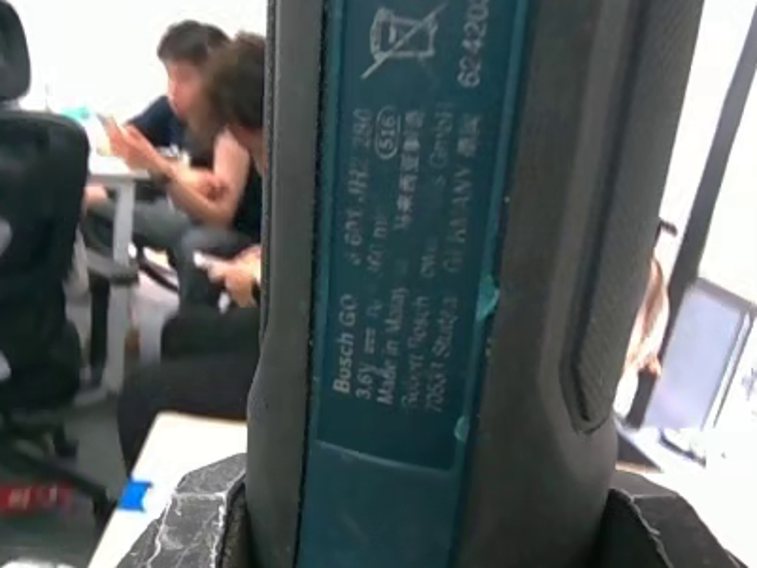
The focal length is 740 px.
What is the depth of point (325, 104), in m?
0.058
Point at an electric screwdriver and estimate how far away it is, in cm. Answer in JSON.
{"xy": [474, 104], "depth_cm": 5.5}
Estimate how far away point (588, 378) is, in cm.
6.2
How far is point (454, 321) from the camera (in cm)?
5.8
